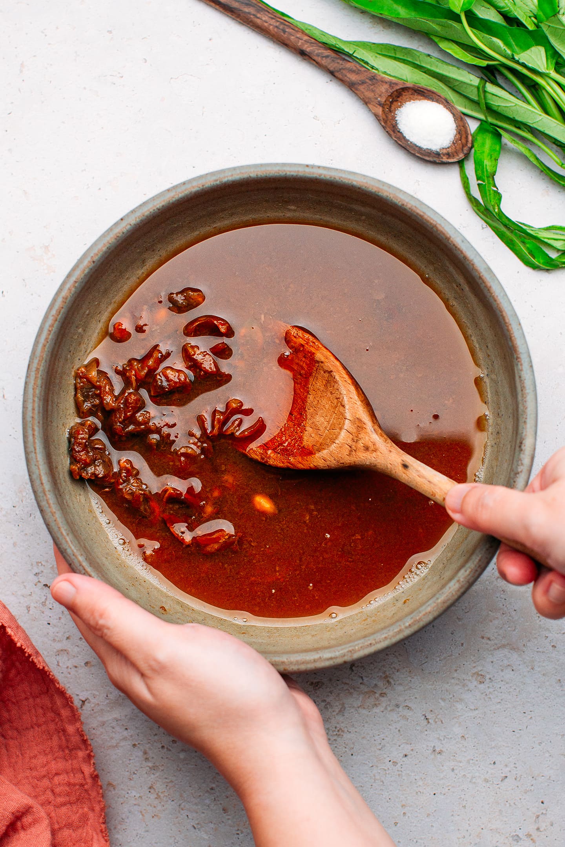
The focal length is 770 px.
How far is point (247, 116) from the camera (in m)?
0.41
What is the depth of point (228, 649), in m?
0.34
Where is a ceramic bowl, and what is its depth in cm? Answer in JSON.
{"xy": [223, 215], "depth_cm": 38.6}
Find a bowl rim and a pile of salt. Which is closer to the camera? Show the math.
Bowl rim: pixel (285, 172), depth: about 35.8 cm
Pile of salt: pixel (426, 124), depth: about 40.3 cm
Compare the depths: 35.8 < 40.3
Closer to the camera: bowl rim
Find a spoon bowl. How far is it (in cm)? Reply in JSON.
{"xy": [405, 142], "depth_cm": 40.2}
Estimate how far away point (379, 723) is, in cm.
39.4
